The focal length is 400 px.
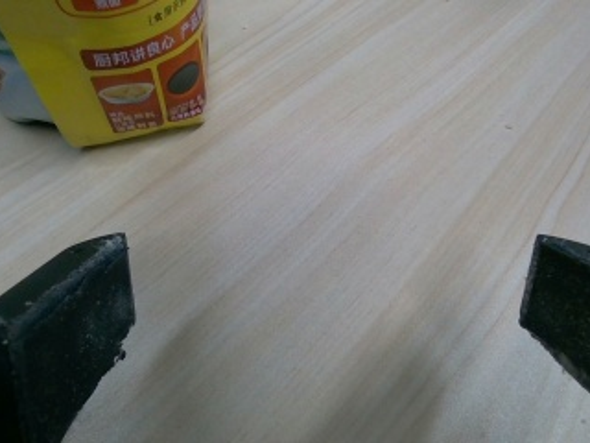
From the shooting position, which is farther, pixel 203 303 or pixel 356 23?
pixel 356 23

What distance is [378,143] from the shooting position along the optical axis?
0.16 m

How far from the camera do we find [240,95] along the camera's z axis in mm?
165

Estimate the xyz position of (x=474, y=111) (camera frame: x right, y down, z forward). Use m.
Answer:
(0.077, -0.047, 0.171)

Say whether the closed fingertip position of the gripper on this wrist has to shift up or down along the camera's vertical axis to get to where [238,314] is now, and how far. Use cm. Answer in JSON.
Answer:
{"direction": "down", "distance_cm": 2.0}

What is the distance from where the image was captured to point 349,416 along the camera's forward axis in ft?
0.35

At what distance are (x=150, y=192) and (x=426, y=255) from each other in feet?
0.31

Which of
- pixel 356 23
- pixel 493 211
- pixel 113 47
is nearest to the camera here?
pixel 113 47

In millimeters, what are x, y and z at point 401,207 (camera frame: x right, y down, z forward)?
(37, -5, 142)

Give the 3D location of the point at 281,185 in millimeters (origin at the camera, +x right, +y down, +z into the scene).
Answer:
(-5, -13, 143)

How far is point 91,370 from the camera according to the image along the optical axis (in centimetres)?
6.9

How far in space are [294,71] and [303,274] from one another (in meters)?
0.10

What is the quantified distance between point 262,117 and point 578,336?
0.12m

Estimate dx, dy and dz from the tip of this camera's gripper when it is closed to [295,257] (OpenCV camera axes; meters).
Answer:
(-0.008, 0.004, 0.015)

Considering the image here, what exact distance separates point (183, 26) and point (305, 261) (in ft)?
0.25

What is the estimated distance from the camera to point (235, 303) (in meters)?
0.12

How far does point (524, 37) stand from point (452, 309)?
16.0cm

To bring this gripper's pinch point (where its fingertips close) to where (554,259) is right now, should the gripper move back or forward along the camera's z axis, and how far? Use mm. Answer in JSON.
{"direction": "back", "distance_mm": 36}

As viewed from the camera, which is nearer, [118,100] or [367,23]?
[118,100]

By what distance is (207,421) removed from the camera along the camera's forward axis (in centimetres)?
10.2

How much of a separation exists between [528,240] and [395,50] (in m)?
0.11

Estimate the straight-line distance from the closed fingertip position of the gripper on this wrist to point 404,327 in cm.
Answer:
3.5

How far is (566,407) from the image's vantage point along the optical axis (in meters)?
0.11

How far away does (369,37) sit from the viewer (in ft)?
0.63

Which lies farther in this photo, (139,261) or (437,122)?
(437,122)

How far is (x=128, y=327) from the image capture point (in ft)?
0.27

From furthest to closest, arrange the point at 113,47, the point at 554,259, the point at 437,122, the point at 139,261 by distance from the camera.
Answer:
1. the point at 437,122
2. the point at 139,261
3. the point at 113,47
4. the point at 554,259
